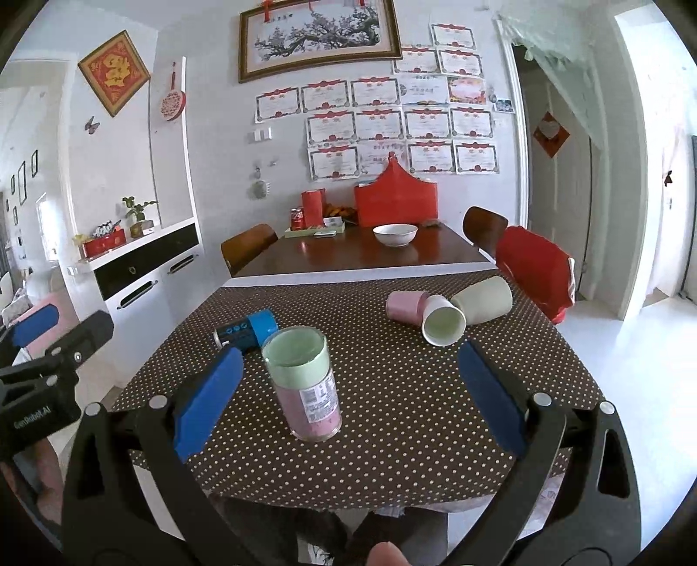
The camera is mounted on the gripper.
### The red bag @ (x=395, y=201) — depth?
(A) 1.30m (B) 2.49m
A

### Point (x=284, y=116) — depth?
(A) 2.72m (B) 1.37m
B

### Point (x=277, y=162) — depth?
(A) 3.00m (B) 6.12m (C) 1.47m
C

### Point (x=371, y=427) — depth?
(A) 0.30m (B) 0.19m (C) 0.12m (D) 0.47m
A

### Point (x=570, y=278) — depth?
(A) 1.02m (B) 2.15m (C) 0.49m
C

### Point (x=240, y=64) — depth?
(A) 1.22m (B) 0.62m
A

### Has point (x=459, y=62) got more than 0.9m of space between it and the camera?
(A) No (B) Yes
B

